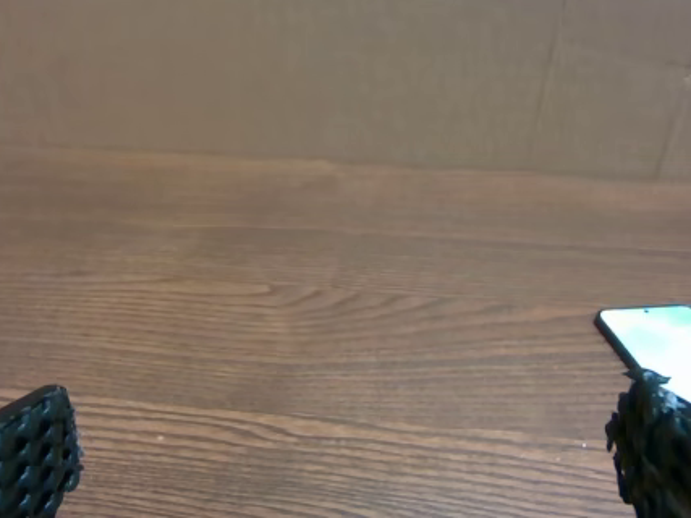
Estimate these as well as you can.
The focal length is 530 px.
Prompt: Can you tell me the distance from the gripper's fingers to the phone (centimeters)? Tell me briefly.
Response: The Euclidean distance from the gripper fingertips to the phone is 33.4 centimetres.

